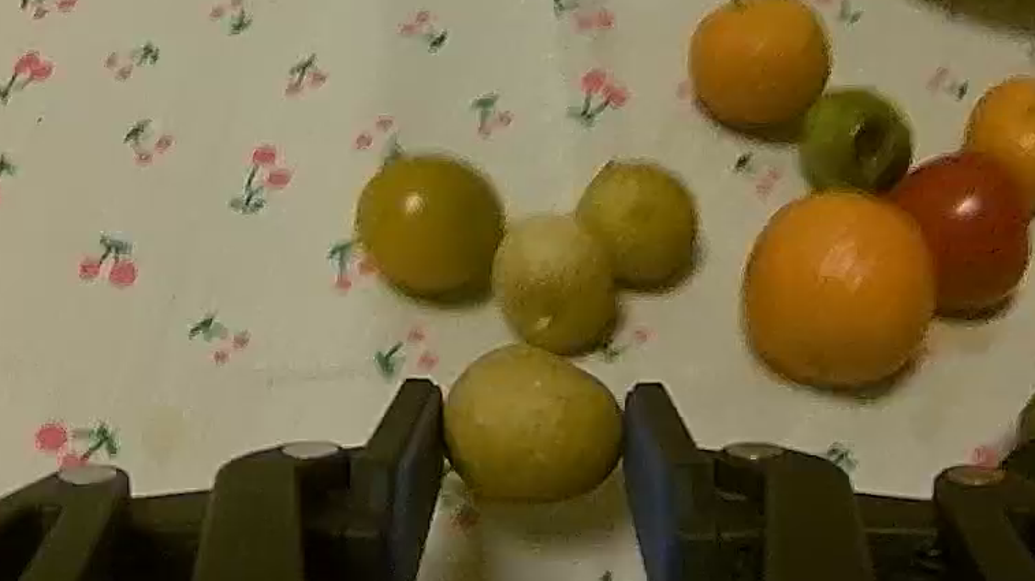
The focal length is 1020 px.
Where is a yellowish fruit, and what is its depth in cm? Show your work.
Pixel: (532, 420)
Edge pixels: (532, 347), (532, 502)
Span in pixels = 502 - 347 = 155 px
Real span ≈ 2.3 cm
Depth = focal length × real span / span in pixels = 1020 × 2.3 / 155 = 15.1 cm
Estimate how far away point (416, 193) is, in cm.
20.2
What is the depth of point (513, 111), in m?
0.25
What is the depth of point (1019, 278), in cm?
22.3
